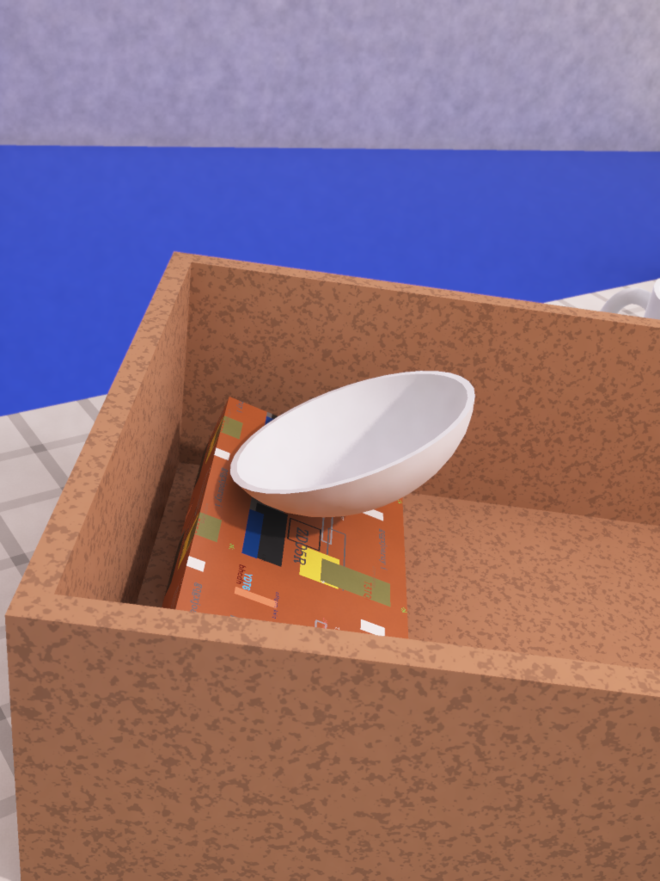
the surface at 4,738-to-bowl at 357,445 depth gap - 8.5 cm
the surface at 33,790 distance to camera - 29.7 cm
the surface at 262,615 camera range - 36.5 cm
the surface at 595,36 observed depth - 392.3 cm
